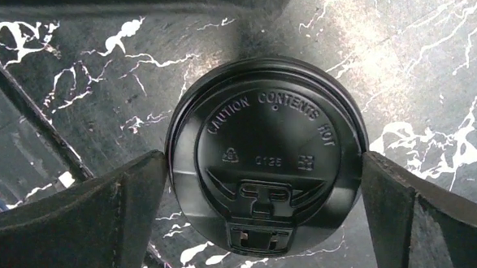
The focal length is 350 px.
How distant is the black lid from the gripper fingertips?

1.2 cm

